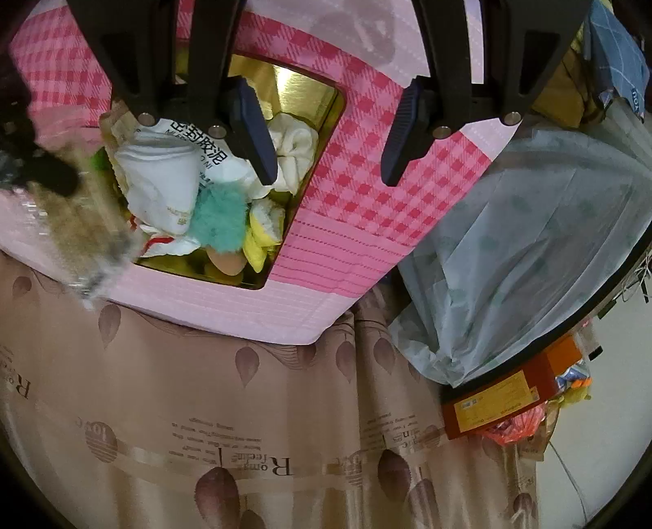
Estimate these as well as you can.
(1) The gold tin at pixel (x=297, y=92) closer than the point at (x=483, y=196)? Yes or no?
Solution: Yes.
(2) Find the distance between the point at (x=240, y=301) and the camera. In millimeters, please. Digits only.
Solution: 387
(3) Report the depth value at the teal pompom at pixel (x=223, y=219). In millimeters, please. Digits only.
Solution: 198
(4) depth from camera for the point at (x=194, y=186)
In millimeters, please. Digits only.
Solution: 156
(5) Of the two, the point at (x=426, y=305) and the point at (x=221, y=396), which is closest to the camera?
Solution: point at (x=221, y=396)
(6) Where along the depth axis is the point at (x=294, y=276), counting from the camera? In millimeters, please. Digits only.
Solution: 359
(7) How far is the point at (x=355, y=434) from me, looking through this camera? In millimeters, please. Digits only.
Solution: 364
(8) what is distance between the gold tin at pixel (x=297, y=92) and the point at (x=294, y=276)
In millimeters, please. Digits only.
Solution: 249
